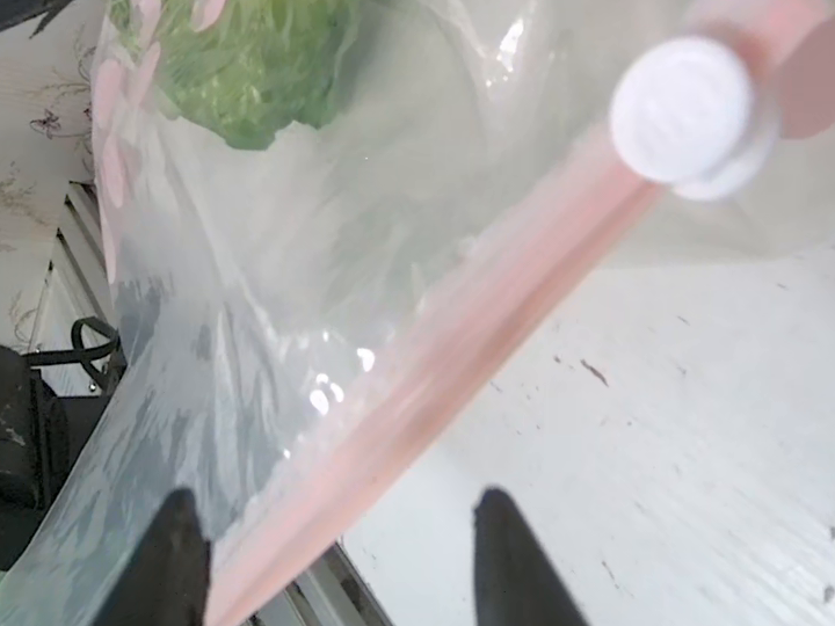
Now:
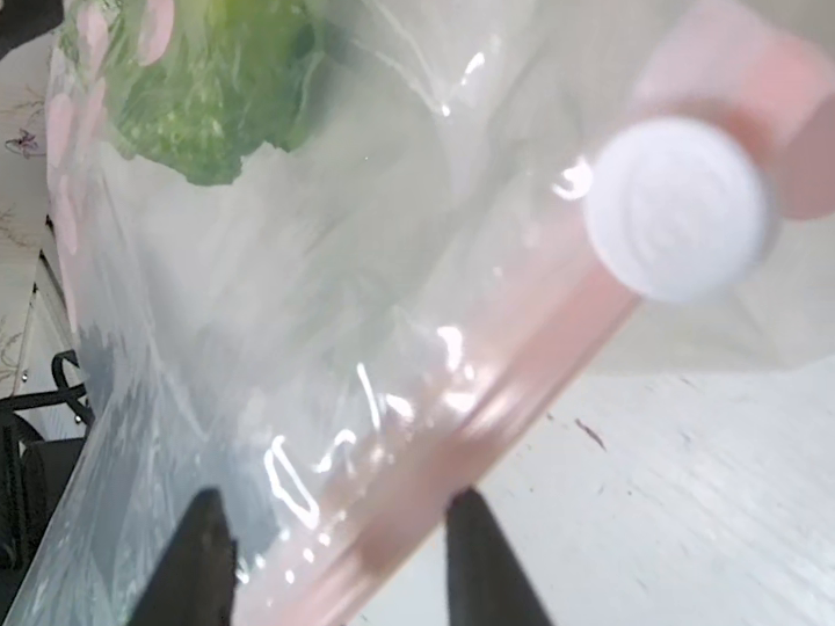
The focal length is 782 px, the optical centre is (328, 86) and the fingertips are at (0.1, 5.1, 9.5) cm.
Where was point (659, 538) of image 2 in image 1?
[655, 462]
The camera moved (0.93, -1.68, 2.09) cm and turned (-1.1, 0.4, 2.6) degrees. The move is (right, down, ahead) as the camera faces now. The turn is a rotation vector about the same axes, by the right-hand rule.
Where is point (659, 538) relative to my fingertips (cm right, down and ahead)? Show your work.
In image 1: (655, 462)
Lens distortion: small
Without the rotation = (655, 462) rotated by (1.1, -0.4, -2.6) degrees = (662, 428)
Disparity in y = 428 − 538 = -110 px
Pixels from centre = 428 − 86 = 342 px
Depth = (focal length × move down − pixels from centre × move ahead) / disparity = (782 × (-1.68) − 342 × 2.09) / (-110) = (-1313.76 − 714.78) / (-110) = -2028.54 / (-110) = 18.4 cm
Right of the camera ≈ 7.8 cm
Down from the camera ≈ 9.9 cm
Offset = (right, down, depth) − fingertips = (7.8, 9.9, 18.4) − (0.1, 5.1, 9.5) = (7.7, 4.8, 8.9) cm
Between the fingers? no
